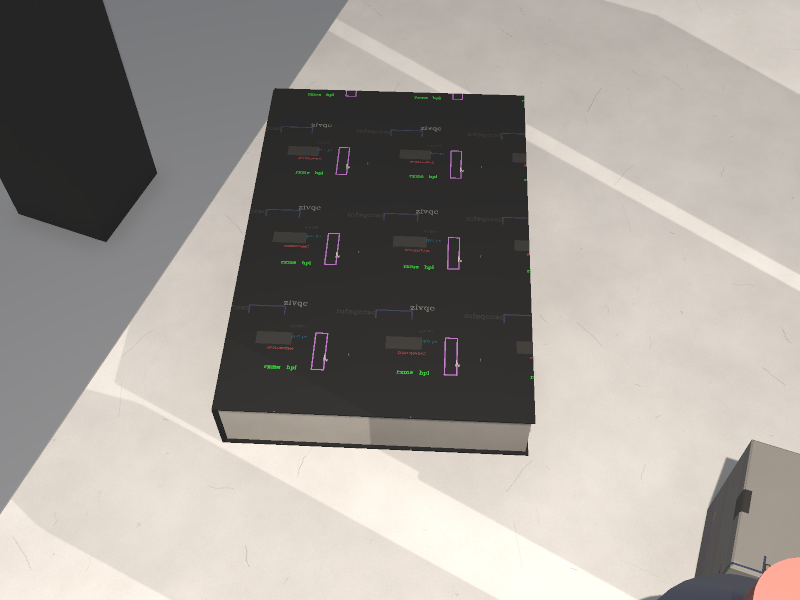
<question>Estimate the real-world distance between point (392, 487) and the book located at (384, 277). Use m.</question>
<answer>The direct distance between point (392, 487) and the book located at (384, 277) works out to 0.113 m.</answer>
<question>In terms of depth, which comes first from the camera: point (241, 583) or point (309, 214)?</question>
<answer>Between point (241, 583) and point (309, 214), the lens is nearest to point (241, 583).</answer>
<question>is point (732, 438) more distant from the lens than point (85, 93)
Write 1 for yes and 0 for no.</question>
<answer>0</answer>
